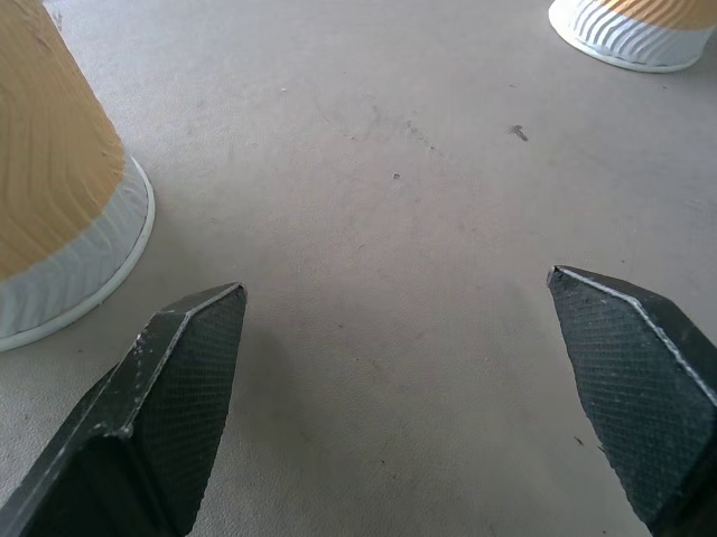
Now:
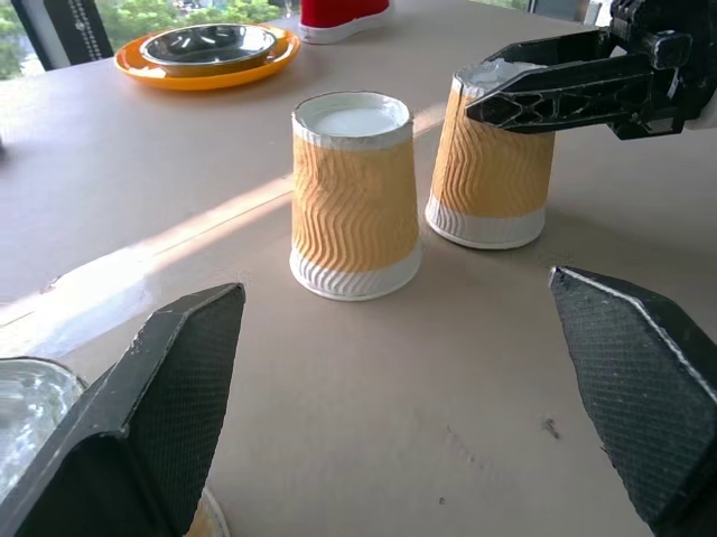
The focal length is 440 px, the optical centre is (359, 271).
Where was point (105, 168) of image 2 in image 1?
out of view
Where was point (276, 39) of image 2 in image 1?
out of view
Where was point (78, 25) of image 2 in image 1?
out of view
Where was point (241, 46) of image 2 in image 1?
out of view
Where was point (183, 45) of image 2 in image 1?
out of view
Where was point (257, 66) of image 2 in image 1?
out of view
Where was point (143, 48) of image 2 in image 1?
out of view
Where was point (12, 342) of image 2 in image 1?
out of view
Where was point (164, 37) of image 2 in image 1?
out of view
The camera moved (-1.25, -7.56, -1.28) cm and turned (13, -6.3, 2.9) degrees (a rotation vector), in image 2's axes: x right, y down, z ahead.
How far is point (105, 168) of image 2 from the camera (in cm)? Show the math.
Same point in image 1: out of view, so can't triangulate
Depth by eye ≈ 35.7 cm
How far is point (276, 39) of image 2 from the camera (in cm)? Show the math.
Same point in image 1: out of view, so can't triangulate
Depth by eye ≈ 50.9 cm
